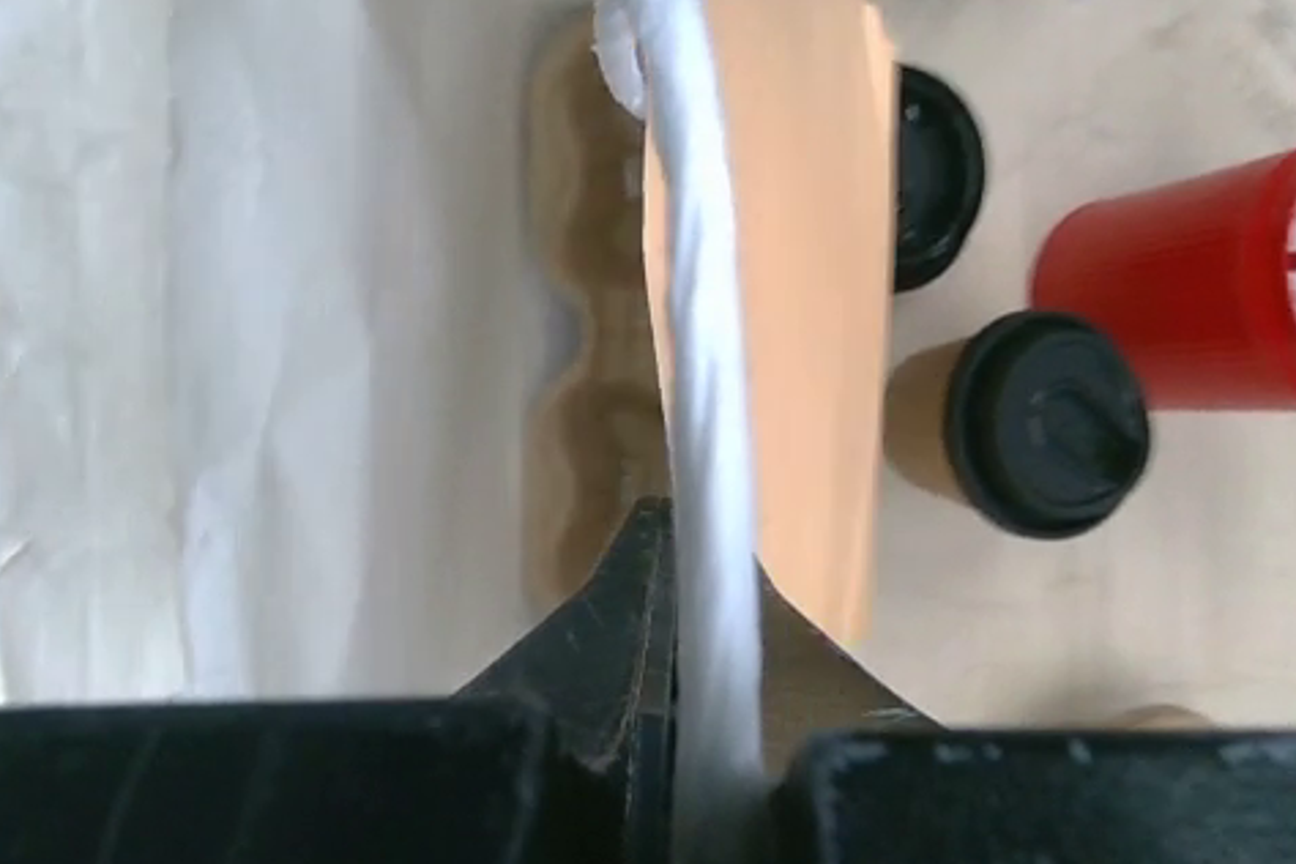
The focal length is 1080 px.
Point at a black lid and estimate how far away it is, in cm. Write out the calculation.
Location: (1048, 419)
Edge pixels: (1047, 315), (1047, 537)
Size in the image = 537 - 315 = 222 px
Physical size ≈ 8.3 cm
Depth = focal length * physical size / size in the image = 1080 * 8.3 / 222 = 40.4 cm
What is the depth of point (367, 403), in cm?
39.2
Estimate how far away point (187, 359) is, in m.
0.38
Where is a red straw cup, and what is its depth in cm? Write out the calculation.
Location: (1177, 269)
Edge pixels: (1228, 171), (1293, 409)
Size in the image = sqrt((1293 - 1228)^2 + (409 - 171)^2) = 247 px
Physical size ≈ 9.7 cm
Depth = focal length * physical size / size in the image = 1080 * 9.7 / 247 = 42.4 cm
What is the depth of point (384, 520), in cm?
39.2
